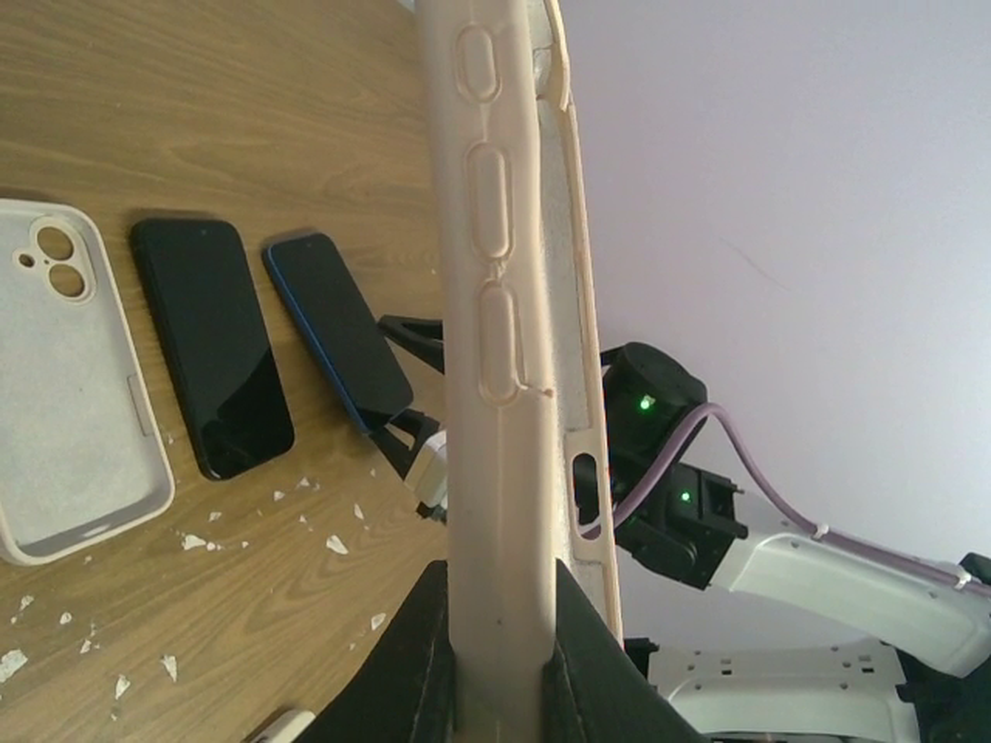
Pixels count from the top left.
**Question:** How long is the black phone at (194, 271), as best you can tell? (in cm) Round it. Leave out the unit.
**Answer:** 14

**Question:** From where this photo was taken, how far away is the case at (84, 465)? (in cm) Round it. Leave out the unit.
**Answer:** 27

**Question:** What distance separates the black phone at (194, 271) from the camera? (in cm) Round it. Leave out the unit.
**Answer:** 34

